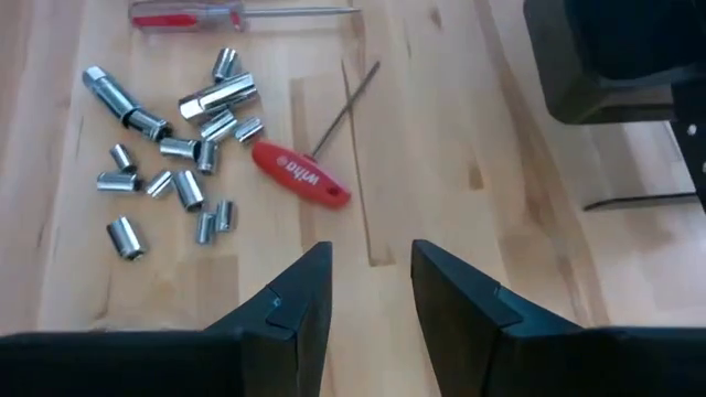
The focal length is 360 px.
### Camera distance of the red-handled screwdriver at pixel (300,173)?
Maybe 24.4 cm.

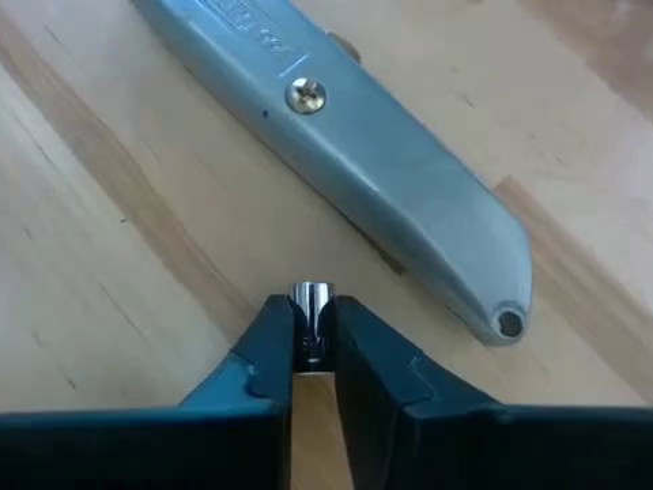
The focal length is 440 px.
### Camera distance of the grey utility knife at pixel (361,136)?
Maybe 10.2 cm.

